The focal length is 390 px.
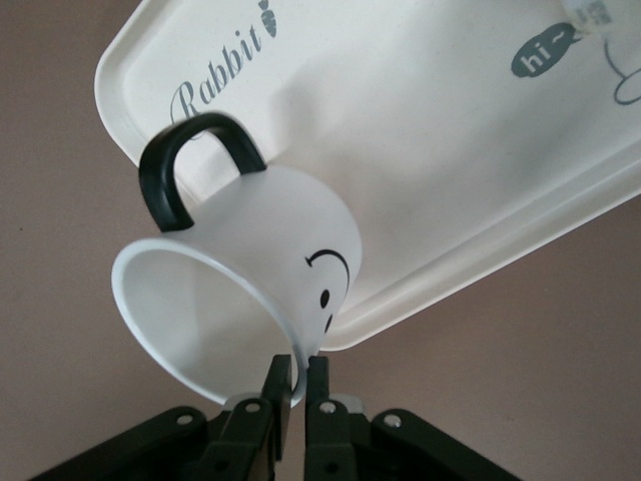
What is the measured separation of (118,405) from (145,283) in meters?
0.245

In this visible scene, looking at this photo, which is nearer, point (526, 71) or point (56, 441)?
point (526, 71)

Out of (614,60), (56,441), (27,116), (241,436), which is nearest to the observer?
(241,436)

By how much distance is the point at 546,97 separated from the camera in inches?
7.12

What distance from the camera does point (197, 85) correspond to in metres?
0.213

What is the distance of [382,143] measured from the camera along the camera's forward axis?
20.5cm

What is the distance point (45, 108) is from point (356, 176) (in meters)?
0.200

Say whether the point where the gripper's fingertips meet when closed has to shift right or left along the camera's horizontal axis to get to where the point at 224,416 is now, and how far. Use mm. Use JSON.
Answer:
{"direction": "left", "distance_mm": 20}

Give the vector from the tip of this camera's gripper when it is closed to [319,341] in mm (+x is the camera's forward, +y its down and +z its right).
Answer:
(-9, -24, 9)

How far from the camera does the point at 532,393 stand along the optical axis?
0.249 meters

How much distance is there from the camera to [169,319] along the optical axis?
6.97 inches

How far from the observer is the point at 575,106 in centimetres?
18.0

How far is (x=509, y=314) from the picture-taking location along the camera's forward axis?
0.755ft

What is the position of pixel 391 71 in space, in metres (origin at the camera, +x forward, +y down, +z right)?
(0.190, -0.085, 0.033)

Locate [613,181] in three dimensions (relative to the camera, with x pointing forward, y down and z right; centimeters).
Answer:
(18.7, -3.1, 14.1)

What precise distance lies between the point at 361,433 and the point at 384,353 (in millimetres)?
152

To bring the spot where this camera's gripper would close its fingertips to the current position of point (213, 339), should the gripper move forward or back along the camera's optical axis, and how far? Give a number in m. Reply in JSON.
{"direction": "forward", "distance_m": 0.024}

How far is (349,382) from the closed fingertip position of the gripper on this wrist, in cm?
12.2

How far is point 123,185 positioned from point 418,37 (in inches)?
7.78

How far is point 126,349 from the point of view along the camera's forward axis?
0.312 metres

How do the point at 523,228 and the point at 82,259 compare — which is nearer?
the point at 523,228

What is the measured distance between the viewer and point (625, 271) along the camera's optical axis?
0.206m

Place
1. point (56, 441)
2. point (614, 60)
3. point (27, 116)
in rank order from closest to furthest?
1. point (614, 60)
2. point (27, 116)
3. point (56, 441)

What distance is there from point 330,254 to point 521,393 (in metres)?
0.178

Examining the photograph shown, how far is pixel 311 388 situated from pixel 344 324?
0.392 feet

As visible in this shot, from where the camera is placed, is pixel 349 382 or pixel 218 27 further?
pixel 349 382

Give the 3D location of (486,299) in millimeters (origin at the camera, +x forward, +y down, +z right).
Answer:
(230, 32, 96)
